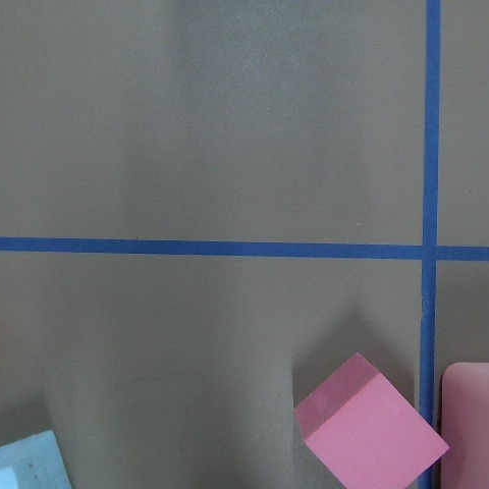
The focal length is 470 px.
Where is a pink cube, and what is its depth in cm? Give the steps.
Pixel: (360, 427)
Edge pixels: (328, 468), (404, 399)
Apparent size = sqrt((404 - 328)^2 + (468 - 399)^2) = 103 px
Actual size ≈ 5.6 cm
Distance = focal length * actual size / apparent size = 470 * 5.6 / 103 = 25.6 cm
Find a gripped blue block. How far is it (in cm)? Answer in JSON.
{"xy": [26, 464], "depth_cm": 29.5}
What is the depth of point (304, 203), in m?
0.335
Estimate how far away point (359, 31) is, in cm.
33.5
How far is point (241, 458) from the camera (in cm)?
33.5
